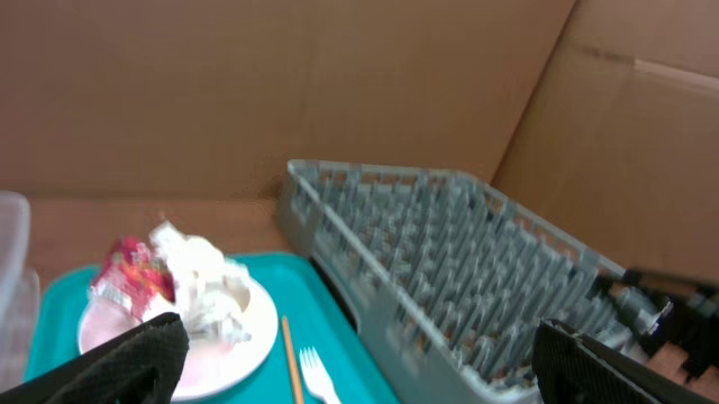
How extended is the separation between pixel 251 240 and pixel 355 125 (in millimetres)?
321

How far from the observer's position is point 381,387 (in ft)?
1.266

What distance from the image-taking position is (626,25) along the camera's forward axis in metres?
0.810

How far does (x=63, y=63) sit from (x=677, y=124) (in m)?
1.053

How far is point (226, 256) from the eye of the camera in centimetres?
52.5

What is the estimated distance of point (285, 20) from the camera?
22.74 inches

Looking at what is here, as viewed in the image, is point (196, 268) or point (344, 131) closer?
point (196, 268)

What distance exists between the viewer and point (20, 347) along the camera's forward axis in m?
0.323

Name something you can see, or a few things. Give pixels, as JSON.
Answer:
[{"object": "plate", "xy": [253, 330]}]

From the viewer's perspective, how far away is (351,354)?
16.62 inches

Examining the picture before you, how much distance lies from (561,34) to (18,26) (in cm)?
107.6

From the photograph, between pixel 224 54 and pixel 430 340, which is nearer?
pixel 430 340

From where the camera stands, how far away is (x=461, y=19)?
0.746 m

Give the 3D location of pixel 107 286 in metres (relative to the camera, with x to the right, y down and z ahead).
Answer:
(-0.225, 0.074, 0.321)

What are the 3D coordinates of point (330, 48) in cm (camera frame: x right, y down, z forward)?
(-5.2, -27.1, 63.9)

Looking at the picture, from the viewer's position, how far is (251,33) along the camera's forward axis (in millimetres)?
561

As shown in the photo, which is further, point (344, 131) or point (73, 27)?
point (344, 131)

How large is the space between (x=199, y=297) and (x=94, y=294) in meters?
0.088
